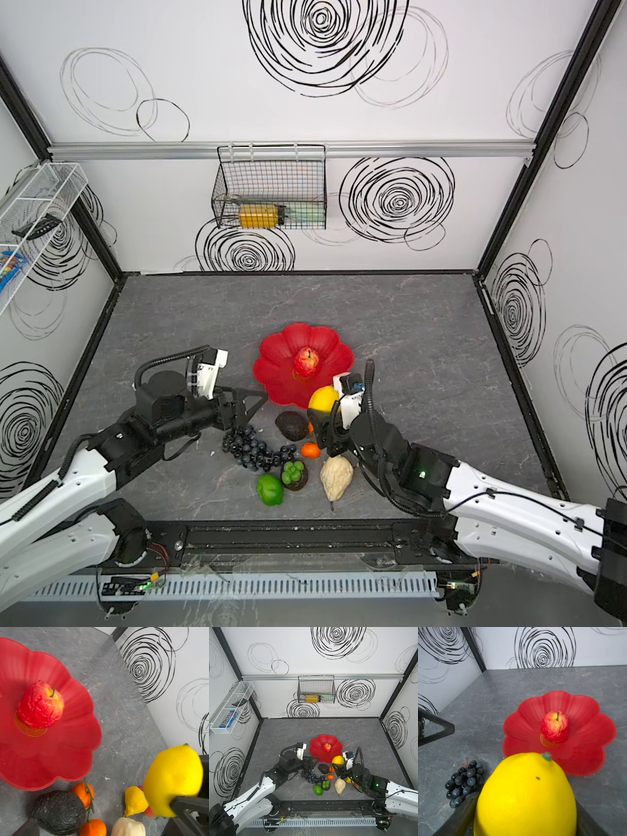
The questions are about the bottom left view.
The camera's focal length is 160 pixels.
Camera-to-small yellow fruit seen at (134, 800) range in centimetres? Digits only.
Answer: 34.7
What's the physical length of the big yellow lemon seen at (173, 780) in centimetres? Digits only.
Answer: 8.0
For this photo, is the big yellow lemon seen at (173, 780) or the red apple seen at (40, 708) closer to the camera?
Answer: big yellow lemon
Please determine how far apart the small yellow fruit seen at (134, 800) and the big yellow lemon seen at (173, 780) are. Use centimetres. Digits only.
Answer: 19.3
